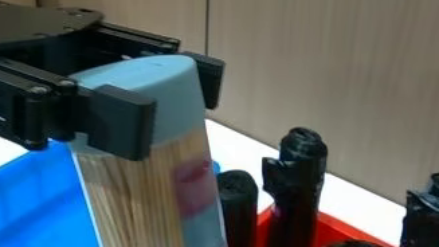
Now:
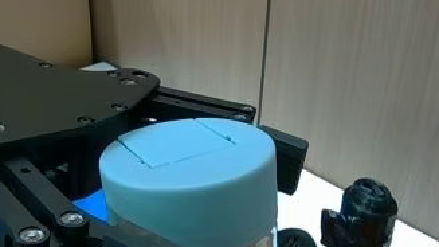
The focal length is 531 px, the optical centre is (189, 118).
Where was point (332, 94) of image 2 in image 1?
[270, 63]
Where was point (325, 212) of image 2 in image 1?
[265, 160]
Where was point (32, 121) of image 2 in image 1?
out of view
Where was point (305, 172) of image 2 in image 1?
[250, 139]
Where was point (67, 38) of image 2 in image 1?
hidden
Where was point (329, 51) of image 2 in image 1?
[266, 22]
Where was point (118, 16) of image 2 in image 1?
[64, 1]
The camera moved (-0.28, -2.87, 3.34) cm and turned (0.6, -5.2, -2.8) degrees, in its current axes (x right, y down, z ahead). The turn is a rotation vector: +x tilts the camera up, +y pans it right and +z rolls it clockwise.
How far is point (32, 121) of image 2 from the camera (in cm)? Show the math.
In image 1: out of view, so can't triangulate
Depth by eye ≈ 14.6 cm
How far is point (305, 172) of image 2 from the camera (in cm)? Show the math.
In image 1: (250, 139)
Lens distortion: small
Corrected for the turn = (250, 139) rotated by (-0.6, 5.2, 2.8) degrees = (298, 149)
Shift in y = 149 - 172 = -23 px
Pixels from centre = 149 - 118 = 31 px
Depth = (focal length × move down - pixels from centre × move ahead) / shift = (531 × (-2.87) - 31 × 3.34) / (-23) = (-1523.97 - 103.54) / (-23) = -1627.51 / (-23) = 70.8 cm
